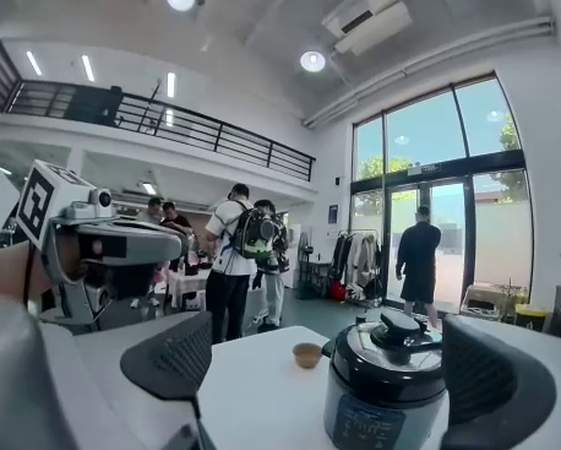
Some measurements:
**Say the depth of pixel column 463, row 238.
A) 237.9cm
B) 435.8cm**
A

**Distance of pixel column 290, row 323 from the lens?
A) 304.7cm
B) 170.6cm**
A

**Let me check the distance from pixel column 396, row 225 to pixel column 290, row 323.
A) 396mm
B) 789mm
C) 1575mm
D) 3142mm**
D

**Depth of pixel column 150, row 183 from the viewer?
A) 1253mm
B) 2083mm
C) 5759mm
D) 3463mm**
C

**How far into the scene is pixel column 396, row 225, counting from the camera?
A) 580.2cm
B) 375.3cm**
B

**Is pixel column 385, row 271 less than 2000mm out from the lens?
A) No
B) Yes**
A

